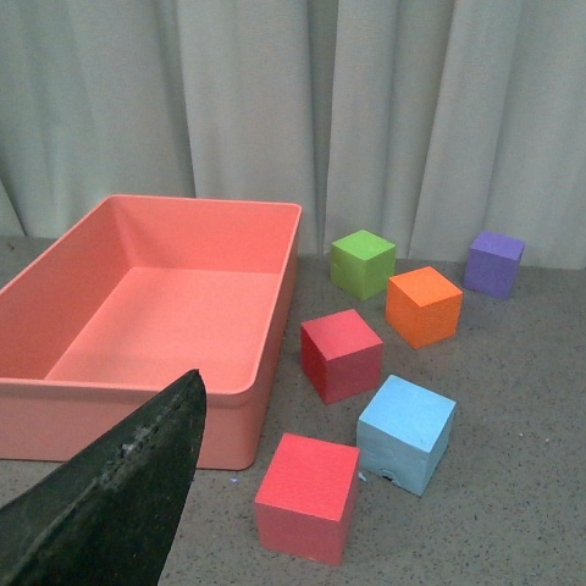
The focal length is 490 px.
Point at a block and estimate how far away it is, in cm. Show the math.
Location: (305, 499)
Edges: (292, 554), (319, 440)
Apparent span = √((319 - 292)² + (554 - 440)²) = 117 px
Real span ≈ 8.1 cm
Depth = focal length · real span / apparent span = 490 · 8.1 / 117 = 33.9 cm
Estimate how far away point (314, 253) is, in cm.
73.3
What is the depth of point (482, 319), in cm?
60.9
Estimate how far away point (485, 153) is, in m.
0.631
